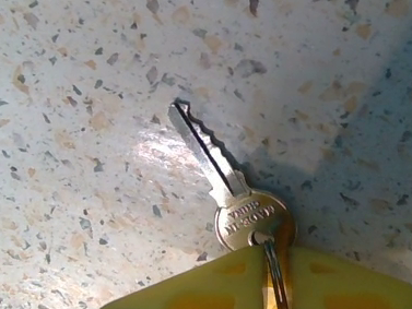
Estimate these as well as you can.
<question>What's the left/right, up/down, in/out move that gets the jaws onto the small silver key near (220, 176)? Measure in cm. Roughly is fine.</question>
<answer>Left by 1cm, up by 2cm, forward by 1cm.</answer>
